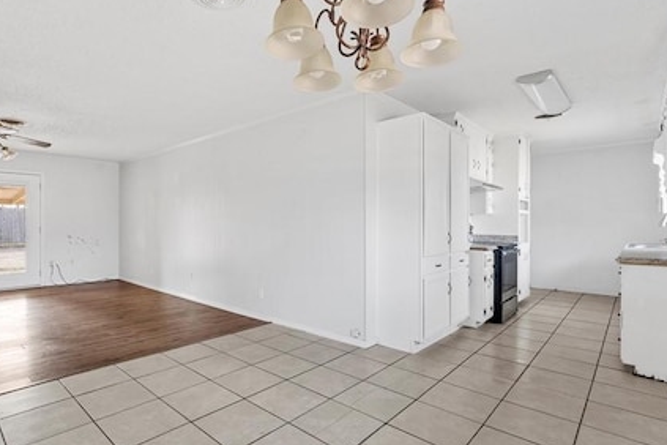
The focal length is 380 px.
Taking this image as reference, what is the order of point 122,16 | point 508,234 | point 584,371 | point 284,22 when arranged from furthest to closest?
point 508,234, point 584,371, point 122,16, point 284,22

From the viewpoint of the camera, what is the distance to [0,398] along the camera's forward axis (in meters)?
2.31

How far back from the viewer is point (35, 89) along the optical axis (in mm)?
3233

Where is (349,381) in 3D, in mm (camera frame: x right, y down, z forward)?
(90, 1199, 2935)

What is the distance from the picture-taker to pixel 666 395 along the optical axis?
9.88 ft

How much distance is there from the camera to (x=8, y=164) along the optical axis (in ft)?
19.3

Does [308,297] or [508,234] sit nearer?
[308,297]

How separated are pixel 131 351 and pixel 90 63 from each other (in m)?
2.56

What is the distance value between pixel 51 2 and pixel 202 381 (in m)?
2.69

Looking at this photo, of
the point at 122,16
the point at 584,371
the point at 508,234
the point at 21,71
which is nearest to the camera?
the point at 122,16

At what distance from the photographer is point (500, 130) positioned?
560 centimetres

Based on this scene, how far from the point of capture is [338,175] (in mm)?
3901

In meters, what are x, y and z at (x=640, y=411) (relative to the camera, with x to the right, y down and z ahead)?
(1.91, 1.20, 2.74)

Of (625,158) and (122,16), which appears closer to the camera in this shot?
(122,16)

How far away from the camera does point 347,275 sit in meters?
3.85

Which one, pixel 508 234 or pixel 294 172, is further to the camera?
pixel 508 234

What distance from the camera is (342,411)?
2.48 metres

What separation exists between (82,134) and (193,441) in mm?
4842

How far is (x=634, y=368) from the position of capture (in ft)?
11.1

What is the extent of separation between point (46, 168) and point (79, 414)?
19.9 ft

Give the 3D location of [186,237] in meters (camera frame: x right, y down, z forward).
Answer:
(-2.36, 0.24, 5.75)

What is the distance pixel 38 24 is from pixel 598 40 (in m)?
3.78

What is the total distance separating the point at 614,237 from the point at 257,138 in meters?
5.95
